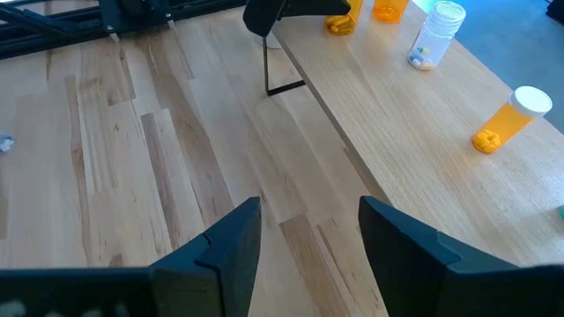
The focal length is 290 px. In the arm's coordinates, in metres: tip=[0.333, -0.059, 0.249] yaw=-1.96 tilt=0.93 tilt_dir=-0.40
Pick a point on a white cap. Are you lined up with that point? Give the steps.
White cap: at (531, 101)
Where the gripper would land if lowered straight down: (292, 298)
Error right in the picture ≈ 0.174 m
Error up in the picture ≈ 0.107 m
Picture right, in the arm's axes = (cos(yaw), sin(yaw)) = (cos(-1.96), sin(-1.96)) = (-0.379, -0.925)
Picture up, in the arm's axes = (-sin(yaw), cos(yaw)) = (0.925, -0.379)
Move = error right × picture right + error up × picture up = 0.174 × (-0.379, -0.925) + 0.107 × (0.925, -0.379) = (0.033, -0.202) m
Target = tip + move = (0.333, -0.059) + (0.033, -0.202) = (0.366, -0.261) m
Length of the move = √(0.033² + (-0.202)²) = 0.205 m
Lined up (within 0.02 m)? 0.205 ≥ 0.02, so no
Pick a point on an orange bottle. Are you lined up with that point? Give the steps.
Orange bottle: at (382, 14)
Where the gripper would land if lowered straight down: (292, 298)
Error right in the picture ≈ 0.111 m
Error up in the picture ≈ 0.297 m
Picture right, in the arm's axes = (cos(yaw), sin(yaw)) = (cos(-1.96), sin(-1.96)) = (-0.379, -0.925)
Picture up, in the arm's axes = (-sin(yaw), cos(yaw)) = (0.925, -0.379)
Move = error right × picture right + error up × picture up = 0.111 × (-0.379, -0.925) + 0.297 × (0.925, -0.379) = (0.233, -0.215) m
Target = tip + move = (0.333, -0.059) + (0.233, -0.215) = (0.566, -0.274) m
Length of the move = √(0.233² + (-0.215)²) = 0.317 m
Lined up (within 0.02 m)? 0.317 ≥ 0.02, so no
